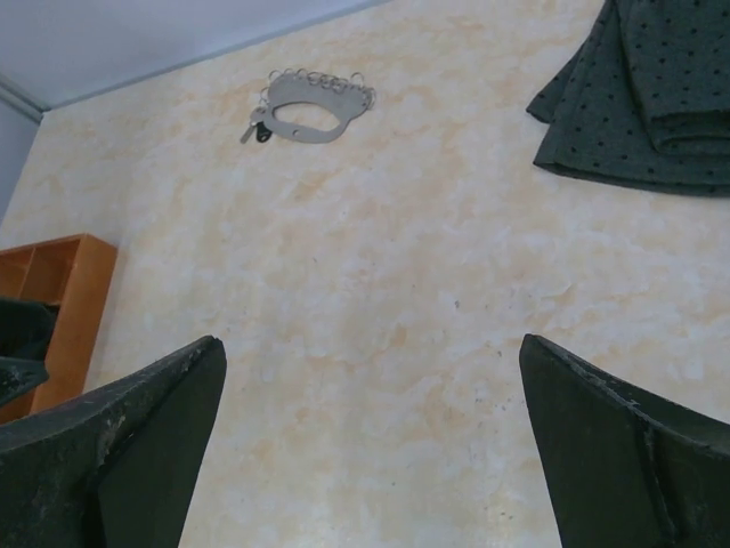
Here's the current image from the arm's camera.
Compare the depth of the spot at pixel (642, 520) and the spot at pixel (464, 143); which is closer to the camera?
spot at pixel (642, 520)
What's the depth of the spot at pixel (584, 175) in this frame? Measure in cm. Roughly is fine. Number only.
41
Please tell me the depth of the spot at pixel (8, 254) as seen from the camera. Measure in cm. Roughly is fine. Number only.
66
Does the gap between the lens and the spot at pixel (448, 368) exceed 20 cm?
yes
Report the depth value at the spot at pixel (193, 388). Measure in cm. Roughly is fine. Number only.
12
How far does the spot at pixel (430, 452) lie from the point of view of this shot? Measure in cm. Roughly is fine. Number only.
38
